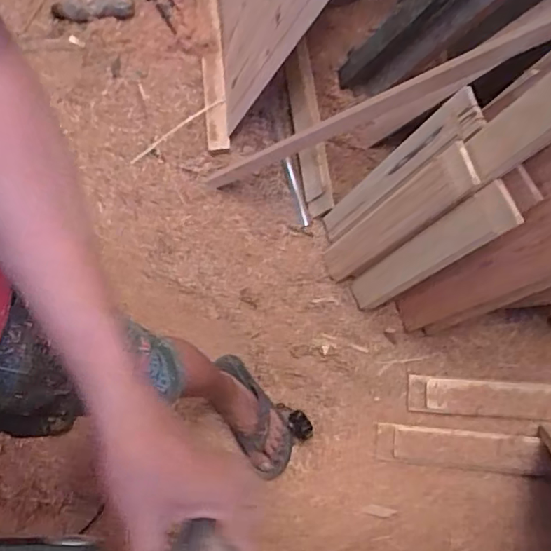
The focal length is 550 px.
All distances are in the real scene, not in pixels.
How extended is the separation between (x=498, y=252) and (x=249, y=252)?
58.8 cm

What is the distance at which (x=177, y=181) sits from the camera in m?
1.396

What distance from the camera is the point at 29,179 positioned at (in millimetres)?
313

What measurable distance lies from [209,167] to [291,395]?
596 millimetres

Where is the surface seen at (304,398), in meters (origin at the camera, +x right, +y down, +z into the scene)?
(0.067, 0.285, 1.286)

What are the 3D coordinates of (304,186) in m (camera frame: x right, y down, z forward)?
(0.071, -0.217, 1.360)

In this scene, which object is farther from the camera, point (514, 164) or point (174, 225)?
point (174, 225)

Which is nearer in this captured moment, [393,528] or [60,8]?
[393,528]

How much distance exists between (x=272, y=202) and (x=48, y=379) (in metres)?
0.919

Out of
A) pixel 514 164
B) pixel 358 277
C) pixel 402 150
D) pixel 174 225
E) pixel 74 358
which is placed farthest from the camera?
pixel 174 225

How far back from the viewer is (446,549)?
45.79 inches

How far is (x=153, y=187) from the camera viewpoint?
1389 mm

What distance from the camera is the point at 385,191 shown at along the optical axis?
1124 mm

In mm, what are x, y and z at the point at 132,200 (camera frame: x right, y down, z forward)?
(-359, -188, 1387)

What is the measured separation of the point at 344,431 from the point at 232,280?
17.25 inches

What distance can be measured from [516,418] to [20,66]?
1236mm

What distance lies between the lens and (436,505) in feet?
3.944

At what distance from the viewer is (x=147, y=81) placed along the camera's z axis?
1.533 m

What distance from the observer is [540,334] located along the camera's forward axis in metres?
1.272

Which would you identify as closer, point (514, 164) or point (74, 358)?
point (74, 358)

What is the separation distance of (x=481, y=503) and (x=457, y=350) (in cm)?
33.3

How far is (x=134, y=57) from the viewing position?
153.4cm

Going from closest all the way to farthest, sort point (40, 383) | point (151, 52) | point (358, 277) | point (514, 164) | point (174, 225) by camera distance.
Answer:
1. point (40, 383)
2. point (514, 164)
3. point (358, 277)
4. point (174, 225)
5. point (151, 52)
